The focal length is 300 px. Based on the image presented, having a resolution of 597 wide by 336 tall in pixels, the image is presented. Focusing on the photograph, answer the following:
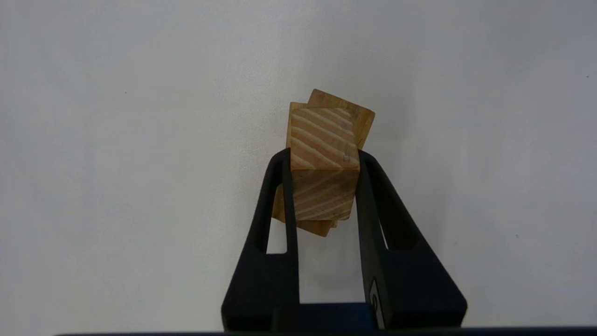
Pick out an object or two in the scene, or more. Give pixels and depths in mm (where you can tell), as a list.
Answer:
- rectangular block [361,119]
- triangular block [324,154]: 116 mm

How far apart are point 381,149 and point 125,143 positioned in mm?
143

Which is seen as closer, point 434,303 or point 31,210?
point 434,303

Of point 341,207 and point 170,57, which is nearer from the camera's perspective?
point 341,207

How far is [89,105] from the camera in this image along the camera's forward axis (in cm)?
16.3

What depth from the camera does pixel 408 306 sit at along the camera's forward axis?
2.59 inches

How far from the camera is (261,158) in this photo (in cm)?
16.9

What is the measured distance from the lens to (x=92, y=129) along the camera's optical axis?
6.48 inches

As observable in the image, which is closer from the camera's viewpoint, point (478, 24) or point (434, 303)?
point (434, 303)

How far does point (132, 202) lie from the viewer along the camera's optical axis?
16.8 centimetres

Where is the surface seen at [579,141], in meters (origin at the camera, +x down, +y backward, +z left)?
(-0.018, -0.175, -0.163)

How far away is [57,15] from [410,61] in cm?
19.3

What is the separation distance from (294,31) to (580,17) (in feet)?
0.53

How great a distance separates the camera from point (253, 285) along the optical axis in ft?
0.24

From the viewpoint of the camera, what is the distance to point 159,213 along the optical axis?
0.556ft

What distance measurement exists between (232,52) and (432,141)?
122mm

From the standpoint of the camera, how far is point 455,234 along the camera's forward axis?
0.579 ft

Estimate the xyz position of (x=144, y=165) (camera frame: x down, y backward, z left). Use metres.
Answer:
(-0.004, -0.167, 0.088)
